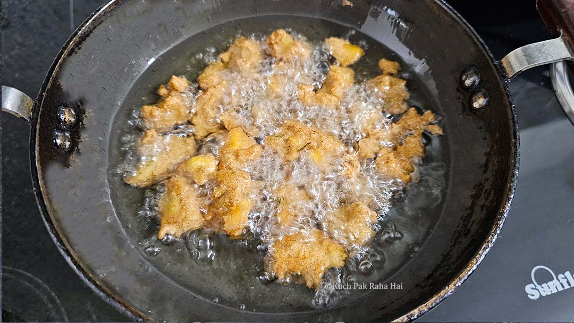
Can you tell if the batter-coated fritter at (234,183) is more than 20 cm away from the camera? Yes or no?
yes

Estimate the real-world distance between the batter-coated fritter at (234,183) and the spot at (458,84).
Approximately 15.4 cm.

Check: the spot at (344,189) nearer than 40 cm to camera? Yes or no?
yes

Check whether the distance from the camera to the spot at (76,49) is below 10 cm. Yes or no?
no

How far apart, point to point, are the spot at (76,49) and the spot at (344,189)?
I get 18.2 cm.

